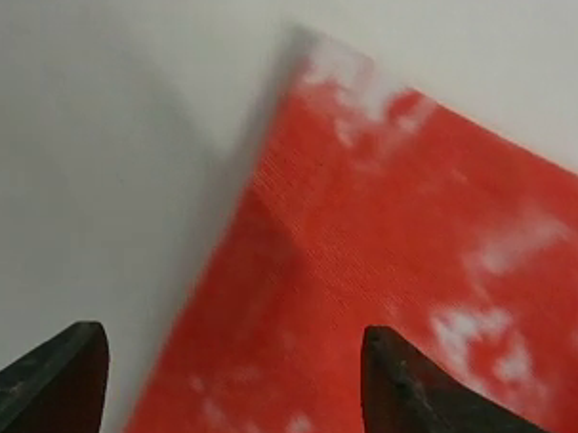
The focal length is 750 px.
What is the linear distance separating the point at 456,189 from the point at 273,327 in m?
0.055

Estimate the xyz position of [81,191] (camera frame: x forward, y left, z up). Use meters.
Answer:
(0.171, 0.048, 0.006)

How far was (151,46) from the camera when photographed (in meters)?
0.172

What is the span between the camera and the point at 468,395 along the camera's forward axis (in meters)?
0.104

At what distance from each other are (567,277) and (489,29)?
6.4 centimetres

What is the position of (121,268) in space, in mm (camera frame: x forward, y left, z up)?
(173, 40, -12)

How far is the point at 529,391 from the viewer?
0.627 feet

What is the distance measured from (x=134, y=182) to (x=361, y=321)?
0.064 metres

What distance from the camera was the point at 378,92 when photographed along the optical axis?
7.10 inches

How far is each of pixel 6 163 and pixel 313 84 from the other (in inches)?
2.86

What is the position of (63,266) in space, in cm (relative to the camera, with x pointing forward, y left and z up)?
(17.1, 5.3, -1.1)

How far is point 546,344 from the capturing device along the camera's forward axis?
0.622 ft

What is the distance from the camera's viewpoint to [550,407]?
19.2cm

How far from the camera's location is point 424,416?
0.315 feet

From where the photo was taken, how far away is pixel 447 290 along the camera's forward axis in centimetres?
18.6

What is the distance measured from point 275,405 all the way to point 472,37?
10.1 cm

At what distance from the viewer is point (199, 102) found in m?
0.175

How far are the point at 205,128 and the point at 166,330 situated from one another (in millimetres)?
48
